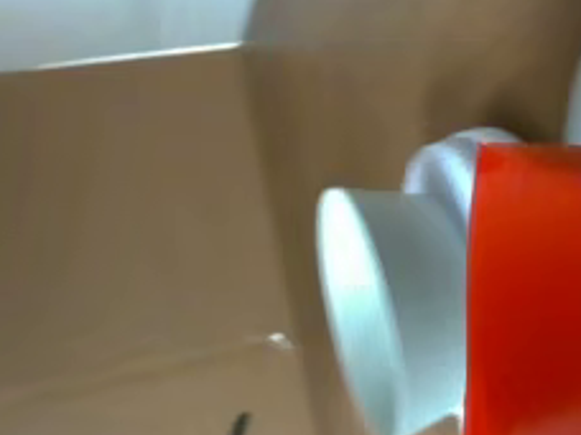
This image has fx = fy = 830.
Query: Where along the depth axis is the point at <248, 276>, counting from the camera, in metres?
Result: It's roughly 1.215 m from the lens.
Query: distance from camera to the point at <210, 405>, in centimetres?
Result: The point at <210, 405> sits about 119.7 cm away.
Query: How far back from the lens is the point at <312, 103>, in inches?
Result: About 32.1 in.
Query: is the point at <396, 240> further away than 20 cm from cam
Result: yes
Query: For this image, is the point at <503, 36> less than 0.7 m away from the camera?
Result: yes
